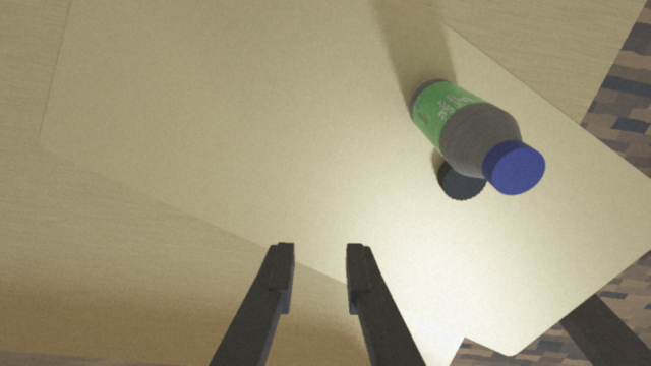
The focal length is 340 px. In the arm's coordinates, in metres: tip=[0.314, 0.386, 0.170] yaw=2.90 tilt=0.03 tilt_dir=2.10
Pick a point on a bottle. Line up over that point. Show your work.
Bottle: pixel (476, 136)
Spot straight below the gripper: (317, 112)
Error right in the picture ≈ 0.098 m
Error up in the picture ≈ 0.019 m (measured in the arm's xy plane; from this camera angle, the point appears below the landing spot)
Picture right, in the arm's axes = (cos(yaw), sin(yaw)) = (cos(2.90), sin(2.90)) = (-0.971, 0.239)
Picture up, in the arm's axes = (-sin(yaw), cos(yaw)) = (-0.239, -0.971)
Move = error right · picture right + error up · picture up = 0.098 · (-0.971, 0.239) + 0.019 · (-0.239, -0.971) = (-0.100, 0.005) m
Target = tip + move = (0.314, 0.386) + (-0.100, 0.005) = (0.214, 0.391) m
Distance to move = √((-0.100)² + 0.005²) = 0.100 m
Lined up before moving (within 0.02 m)? 0.100 ≥ 0.02, so no
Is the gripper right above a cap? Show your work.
Cap: pixel (459, 183)
Spot straight below the gripper: (317, 112)
Error right in the picture ≈ 0.145 m
Error up in the picture ≈ -0.066 m
Picture right, in the arm's axes = (cos(yaw), sin(yaw)) = (cos(2.90), sin(2.90)) = (-0.971, 0.239)
Picture up, in the arm's axes = (-sin(yaw), cos(yaw)) = (-0.239, -0.971)
Move = error right · picture right + error up · picture up = 0.145 · (-0.971, 0.239) + (-0.066) · (-0.239, -0.971) = (-0.125, 0.099) m
Target = tip + move = (0.314, 0.386) + (-0.125, 0.099) = (0.189, 0.485) m
Distance to move = √((-0.125)² + 0.099²) = 0.159 m
Lined up (within 0.02 m)? 0.159 ≥ 0.02, so no
